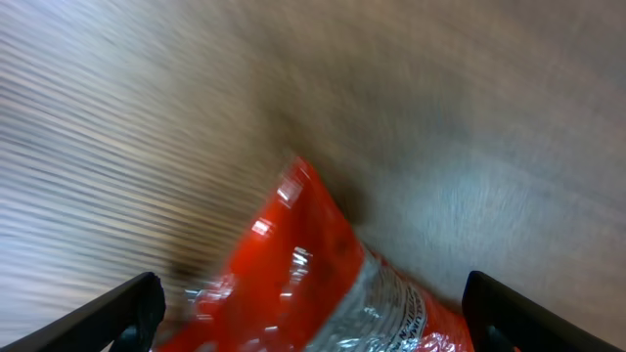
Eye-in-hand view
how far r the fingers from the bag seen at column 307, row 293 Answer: 7 millimetres.
